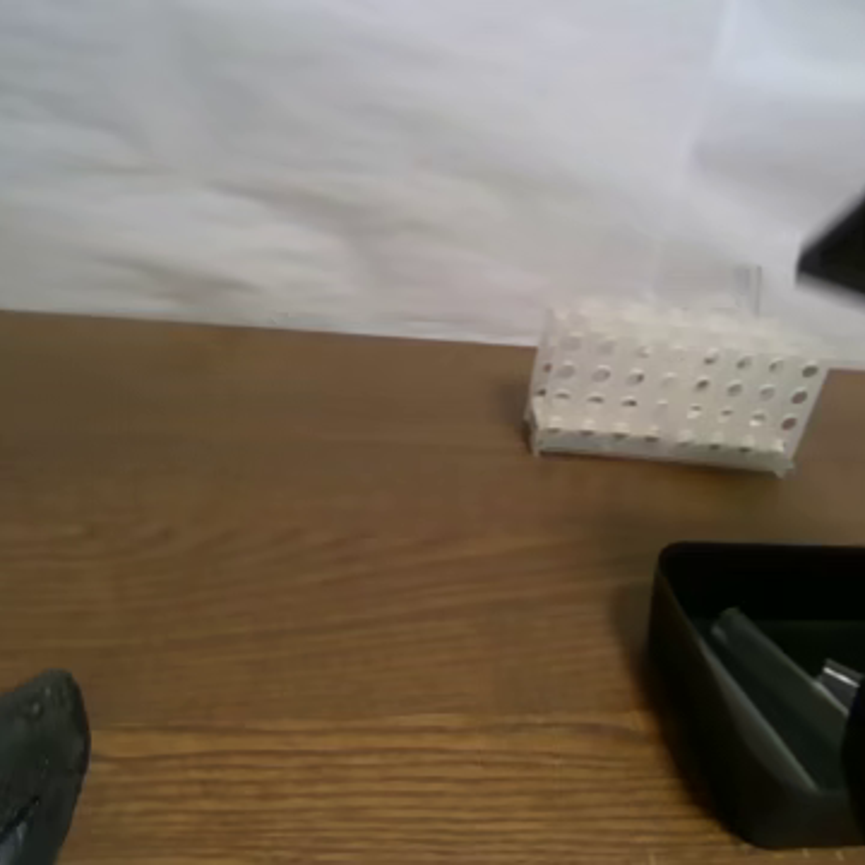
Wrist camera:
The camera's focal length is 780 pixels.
* **TCP advance needed to reach the black plastic tray located at (837, 570):** 25.2 centimeters.
* **the black plastic tray located at (837, 570) lateral side vs the fingertips:** Right.
